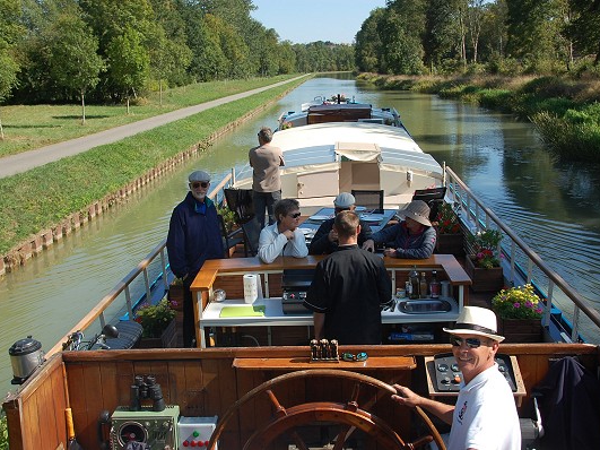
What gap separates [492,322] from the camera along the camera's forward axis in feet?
10.9

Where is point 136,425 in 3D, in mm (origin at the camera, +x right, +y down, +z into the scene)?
(-1123, 1374, 4524)

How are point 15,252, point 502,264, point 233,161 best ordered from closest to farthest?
1. point 502,264
2. point 15,252
3. point 233,161

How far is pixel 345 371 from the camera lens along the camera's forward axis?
4043 millimetres

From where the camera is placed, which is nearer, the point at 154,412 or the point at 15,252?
the point at 154,412

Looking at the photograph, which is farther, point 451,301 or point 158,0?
point 158,0

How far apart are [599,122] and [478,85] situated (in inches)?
1397

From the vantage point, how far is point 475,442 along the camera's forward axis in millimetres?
3025

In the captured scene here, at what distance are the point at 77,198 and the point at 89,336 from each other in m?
10.1

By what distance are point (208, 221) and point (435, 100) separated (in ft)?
194

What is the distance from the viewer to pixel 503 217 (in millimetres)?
17870

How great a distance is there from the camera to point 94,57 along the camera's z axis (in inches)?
1451

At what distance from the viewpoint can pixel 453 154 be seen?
2918 centimetres

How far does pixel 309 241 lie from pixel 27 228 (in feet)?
33.6

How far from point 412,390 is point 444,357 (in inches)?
14.3

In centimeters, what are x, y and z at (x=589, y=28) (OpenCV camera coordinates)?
(1517, -1028, 3461)

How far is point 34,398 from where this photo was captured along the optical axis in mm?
4263

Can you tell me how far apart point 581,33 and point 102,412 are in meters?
36.8

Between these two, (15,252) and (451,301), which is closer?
(451,301)

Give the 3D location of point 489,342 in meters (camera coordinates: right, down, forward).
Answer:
(0.95, 0.58, 3.29)

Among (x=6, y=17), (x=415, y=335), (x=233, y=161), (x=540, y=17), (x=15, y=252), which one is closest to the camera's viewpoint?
(x=415, y=335)

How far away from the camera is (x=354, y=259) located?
15.8 ft

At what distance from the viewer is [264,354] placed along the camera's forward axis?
15.0 ft
